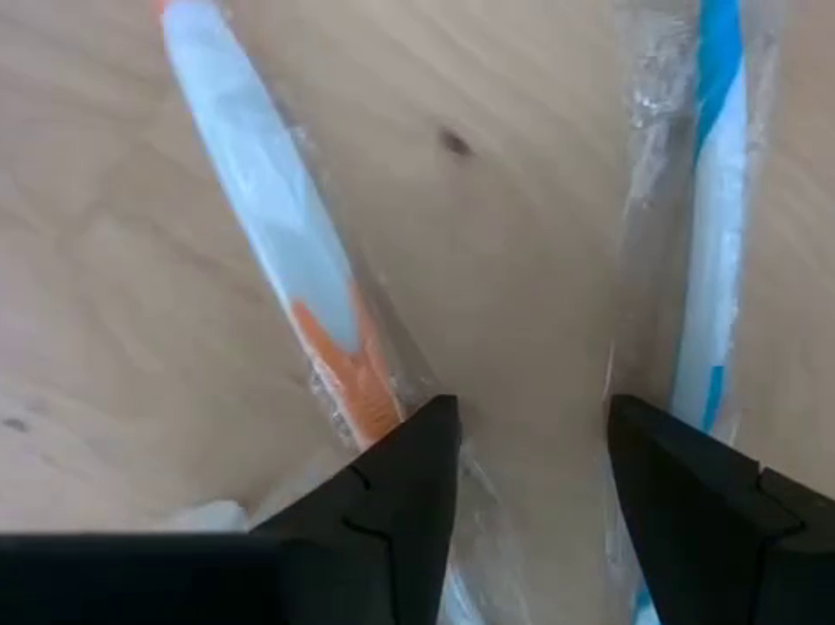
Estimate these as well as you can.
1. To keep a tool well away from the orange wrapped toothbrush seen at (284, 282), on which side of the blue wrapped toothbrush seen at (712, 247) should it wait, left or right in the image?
Right.
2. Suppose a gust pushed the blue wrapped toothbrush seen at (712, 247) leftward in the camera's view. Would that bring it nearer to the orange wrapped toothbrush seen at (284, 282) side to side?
Yes.
